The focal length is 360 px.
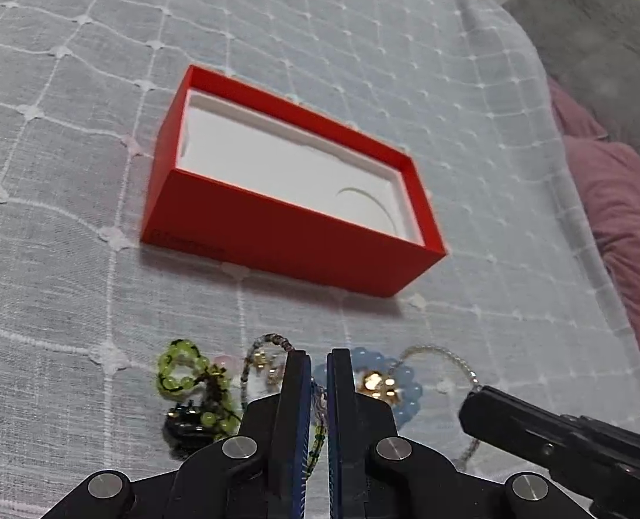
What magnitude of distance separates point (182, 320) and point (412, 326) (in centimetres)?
16.3

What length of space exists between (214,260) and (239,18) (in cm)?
35.0

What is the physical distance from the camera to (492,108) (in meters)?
0.694

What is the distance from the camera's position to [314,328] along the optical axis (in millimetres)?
248

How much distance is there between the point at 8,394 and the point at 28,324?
3.3 centimetres

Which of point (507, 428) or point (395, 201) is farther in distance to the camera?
point (395, 201)

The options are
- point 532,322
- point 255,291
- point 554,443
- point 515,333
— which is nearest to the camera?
point 554,443

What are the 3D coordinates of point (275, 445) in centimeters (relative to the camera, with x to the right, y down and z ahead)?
(-0.9, 3.9, 8.3)

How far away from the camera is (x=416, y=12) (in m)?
0.718

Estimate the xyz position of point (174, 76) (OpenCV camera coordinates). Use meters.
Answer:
(-0.115, -0.143, 0.303)

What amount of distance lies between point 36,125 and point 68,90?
44 mm

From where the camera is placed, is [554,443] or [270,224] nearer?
[554,443]

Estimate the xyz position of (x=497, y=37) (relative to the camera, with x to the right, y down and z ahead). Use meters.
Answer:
(0.353, -0.440, 0.717)

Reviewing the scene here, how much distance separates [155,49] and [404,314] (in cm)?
29.3

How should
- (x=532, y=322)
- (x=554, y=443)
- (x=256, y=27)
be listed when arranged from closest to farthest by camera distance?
(x=554, y=443)
(x=532, y=322)
(x=256, y=27)

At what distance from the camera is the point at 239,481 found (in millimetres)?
74

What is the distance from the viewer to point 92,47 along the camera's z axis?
26.9 cm

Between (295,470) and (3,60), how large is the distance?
1.010 ft

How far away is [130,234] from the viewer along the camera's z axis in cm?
21.1

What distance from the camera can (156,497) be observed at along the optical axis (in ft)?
0.228

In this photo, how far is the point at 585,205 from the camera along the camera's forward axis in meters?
0.722

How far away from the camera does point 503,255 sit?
44.4 cm

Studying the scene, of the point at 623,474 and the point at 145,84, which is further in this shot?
the point at 145,84
